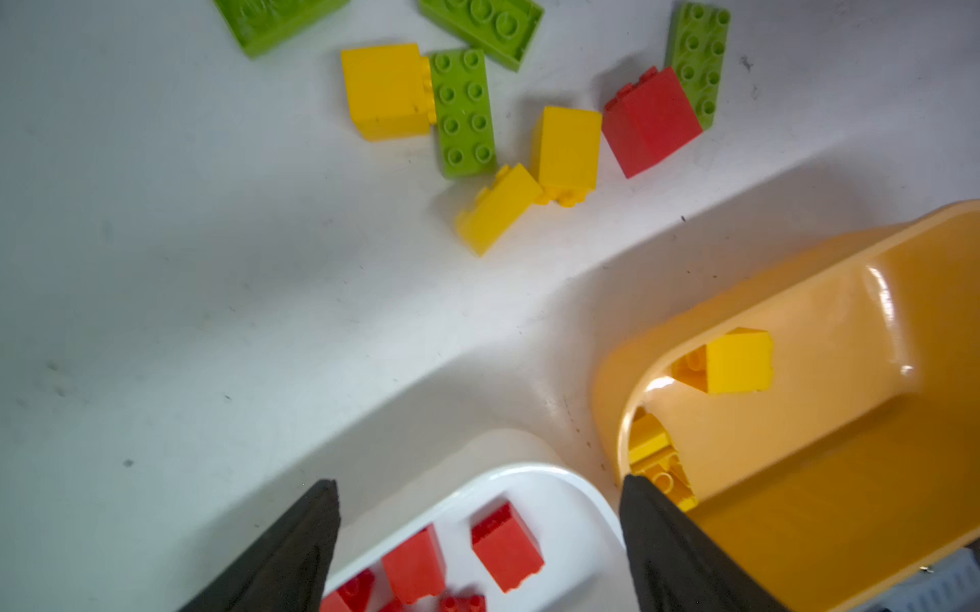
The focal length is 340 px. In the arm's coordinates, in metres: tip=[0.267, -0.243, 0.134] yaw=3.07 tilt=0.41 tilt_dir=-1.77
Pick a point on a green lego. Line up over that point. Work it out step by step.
Green lego: at (699, 32)
Going straight down, the gripper lands at: (468, 374)
Offset right in the picture ≈ 0.140 m
Offset up in the picture ≈ 0.193 m
Picture right, in the arm's axes = (cos(yaw), sin(yaw)) = (cos(3.07), sin(3.07)) = (-0.997, 0.072)
Picture up, in the arm's axes = (-sin(yaw), cos(yaw)) = (-0.072, -0.997)
Move = offset right · picture right + offset up · picture up = 0.140 · (-0.997, 0.072) + 0.193 · (-0.072, -0.997) = (-0.153, -0.182) m
Target = tip + move = (0.267, -0.243) + (-0.153, -0.182) = (0.114, -0.425) m
Length of the move = √((-0.153)² + (-0.182)²) = 0.238 m
Lined up before the move (within 0.02 m)? 0.238 ≥ 0.02, so no
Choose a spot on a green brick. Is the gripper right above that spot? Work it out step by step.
Green brick: at (461, 92)
Going straight down, the gripper lands at: (468, 374)
Offset right in the picture ≈ -0.003 m
Offset up in the picture ≈ 0.156 m
Picture right, in the arm's axes = (cos(yaw), sin(yaw)) = (cos(3.07), sin(3.07)) = (-0.997, 0.072)
Picture up, in the arm's axes = (-sin(yaw), cos(yaw)) = (-0.072, -0.997)
Move = offset right · picture right + offset up · picture up = -0.003 · (-0.997, 0.072) + 0.156 · (-0.072, -0.997) = (-0.008, -0.156) m
Target = tip + move = (0.267, -0.243) + (-0.008, -0.156) = (0.259, -0.399) m
Length of the move = √((-0.008)² + (-0.156)²) = 0.156 m
Lined up (within 0.02 m)? 0.156 ≥ 0.02, so no
